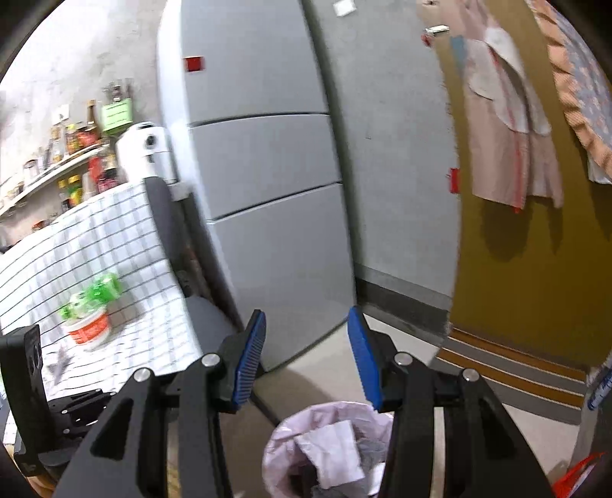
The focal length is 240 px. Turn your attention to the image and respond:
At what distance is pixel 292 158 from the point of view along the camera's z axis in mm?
700

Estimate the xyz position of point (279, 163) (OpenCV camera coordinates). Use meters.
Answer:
(-0.079, -0.288, 0.676)

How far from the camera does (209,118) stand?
510 millimetres

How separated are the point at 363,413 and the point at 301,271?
0.520 m

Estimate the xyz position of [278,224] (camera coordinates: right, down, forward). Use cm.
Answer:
(-8.2, -10.4, 72.1)

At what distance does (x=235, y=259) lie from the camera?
65.5cm

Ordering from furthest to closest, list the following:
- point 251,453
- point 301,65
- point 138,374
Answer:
point 301,65
point 251,453
point 138,374

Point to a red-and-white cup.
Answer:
[90, 326]

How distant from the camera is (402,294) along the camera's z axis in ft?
3.054

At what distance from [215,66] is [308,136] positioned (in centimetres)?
39.1

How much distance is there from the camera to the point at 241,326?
0.750 metres

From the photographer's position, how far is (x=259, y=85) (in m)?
0.564

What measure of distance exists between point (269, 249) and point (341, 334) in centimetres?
51.9

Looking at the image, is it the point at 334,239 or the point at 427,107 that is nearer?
the point at 427,107

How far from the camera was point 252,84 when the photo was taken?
55.2cm

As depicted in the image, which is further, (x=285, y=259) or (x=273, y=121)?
(x=285, y=259)

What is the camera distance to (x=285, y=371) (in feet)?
2.770

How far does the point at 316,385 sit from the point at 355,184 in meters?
0.784

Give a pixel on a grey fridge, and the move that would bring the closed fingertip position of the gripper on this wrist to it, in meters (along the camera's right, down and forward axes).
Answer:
[268,192], offset (-0.111, -0.233, 0.547)

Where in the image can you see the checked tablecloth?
(96, 249)

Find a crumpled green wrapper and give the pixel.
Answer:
(100, 291)
